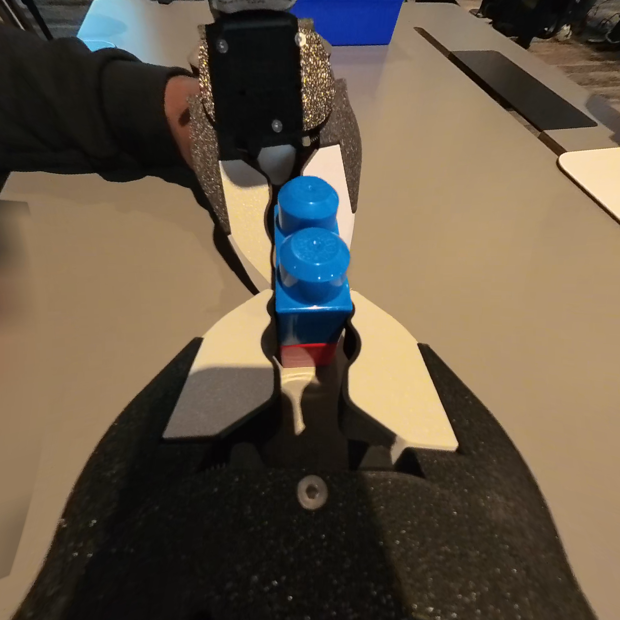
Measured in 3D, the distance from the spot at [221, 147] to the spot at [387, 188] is 178 mm.
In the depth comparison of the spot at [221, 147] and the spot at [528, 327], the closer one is the spot at [221, 147].
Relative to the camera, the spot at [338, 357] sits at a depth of 175 mm.
